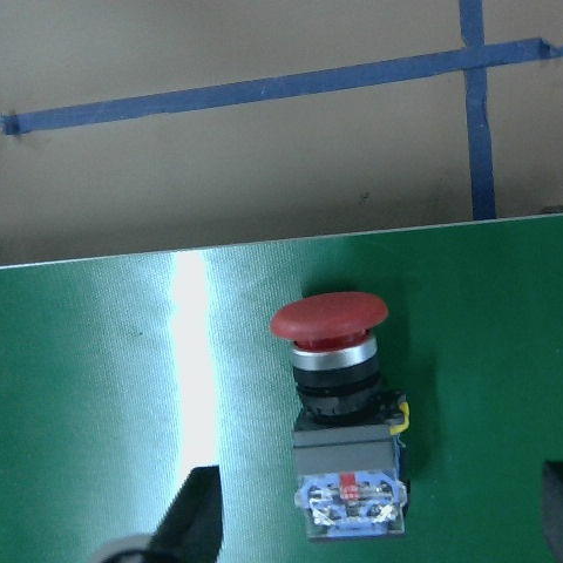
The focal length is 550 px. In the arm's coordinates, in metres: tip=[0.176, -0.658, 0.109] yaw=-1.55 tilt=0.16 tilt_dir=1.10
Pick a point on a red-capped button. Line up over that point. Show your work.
Red-capped button: at (329, 321)
Spot straight below the gripper: (380, 461)
Error right in the picture ≈ -0.016 m
Error up in the picture ≈ 0.043 m
Picture right, in the arm's axes = (cos(yaw), sin(yaw)) = (cos(-1.55), sin(-1.55)) = (0.021, -1.000)
Picture up, in the arm's axes = (-sin(yaw), cos(yaw)) = (1.000, 0.021)
Move = error right × picture right + error up × picture up = -0.016 × (0.021, -1.000) + 0.043 × (1.000, 0.021) = (0.043, 0.017) m
New position = tip + move = (0.176, -0.658) + (0.043, 0.017) = (0.219, -0.641) m
Length of the move = √(0.043² + 0.017²) = 0.046 m
Lined up to begin with (within 0.02 m)? 0.046 ≥ 0.02, so no
